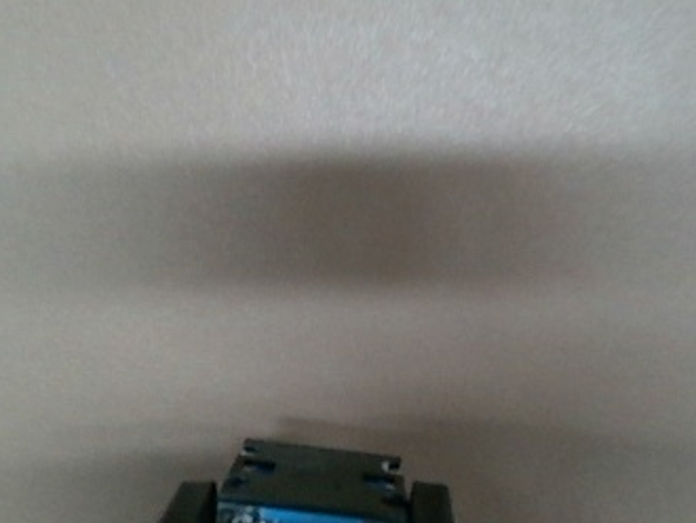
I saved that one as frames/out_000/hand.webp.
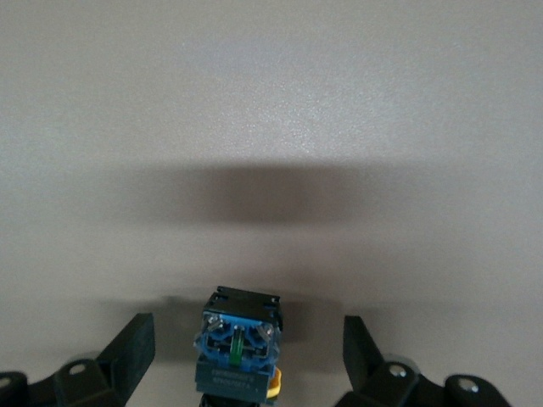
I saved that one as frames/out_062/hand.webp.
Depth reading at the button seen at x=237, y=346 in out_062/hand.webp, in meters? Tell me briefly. 0.137 m, roughly.
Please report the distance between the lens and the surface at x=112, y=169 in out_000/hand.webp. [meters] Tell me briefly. 0.182 m from the camera.
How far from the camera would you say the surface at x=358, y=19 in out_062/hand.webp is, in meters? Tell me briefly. Around 0.144 m.
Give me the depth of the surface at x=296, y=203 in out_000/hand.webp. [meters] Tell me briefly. Depth: 0.180 m.
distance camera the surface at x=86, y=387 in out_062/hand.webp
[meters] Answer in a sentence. The surface at x=86, y=387 in out_062/hand.webp sits about 0.098 m away.
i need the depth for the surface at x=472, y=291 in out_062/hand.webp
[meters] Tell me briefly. 0.157 m or so.
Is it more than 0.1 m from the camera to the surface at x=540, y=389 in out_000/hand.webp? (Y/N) Y
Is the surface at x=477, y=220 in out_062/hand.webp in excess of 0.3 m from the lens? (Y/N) N
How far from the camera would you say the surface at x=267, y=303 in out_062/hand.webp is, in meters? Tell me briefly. 0.154 m.
